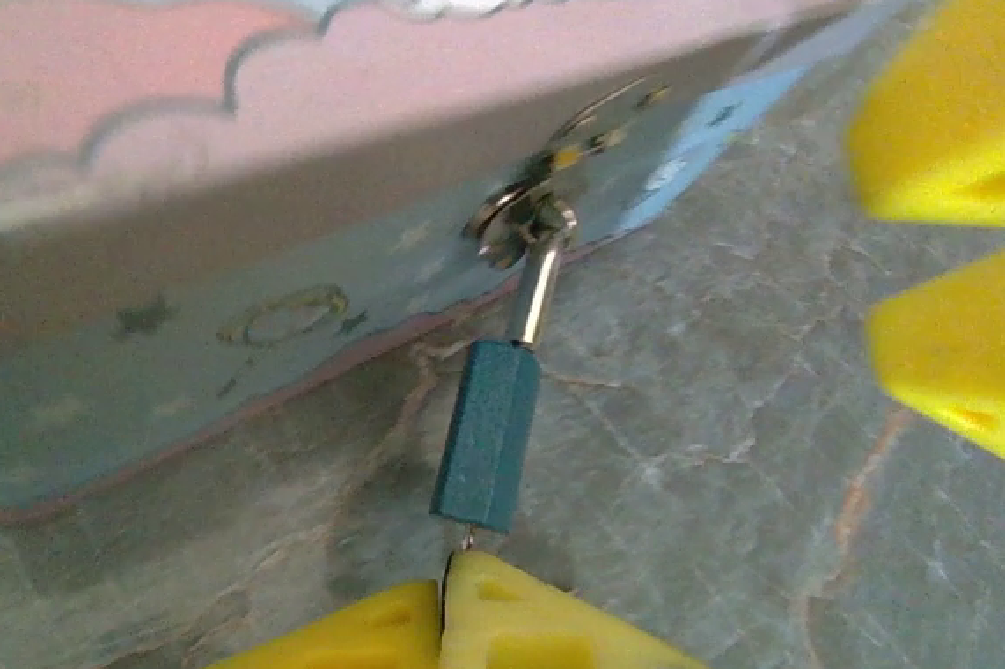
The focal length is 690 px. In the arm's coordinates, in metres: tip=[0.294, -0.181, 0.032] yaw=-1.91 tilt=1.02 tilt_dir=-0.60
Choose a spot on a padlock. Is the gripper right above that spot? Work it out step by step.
Padlock: at (484, 432)
Where the gripper would land: (388, 620)
Error right in the image ~ 0.001 m
Error up in the image ~ 0.019 m
Image right, in the arm's axes = (cos(yaw), sin(yaw)) = (cos(-1.91), sin(-1.91)) = (-0.333, -0.943)
Image up, in the arm's axes = (-sin(yaw), cos(yaw)) = (0.943, -0.333)
Move = error right * image right + error up * image up = 0.001 * (-0.333, -0.943) + 0.019 * (0.943, -0.333) = (0.018, -0.007) m
Goal = tip + move = (0.294, -0.181) + (0.018, -0.007) = (0.312, -0.188) m
Distance to move = sqrt(0.018**2 + (-0.007)**2) = 0.019 m
Lined up (within 0.02 m)? 0.019 < 0.02, so yes
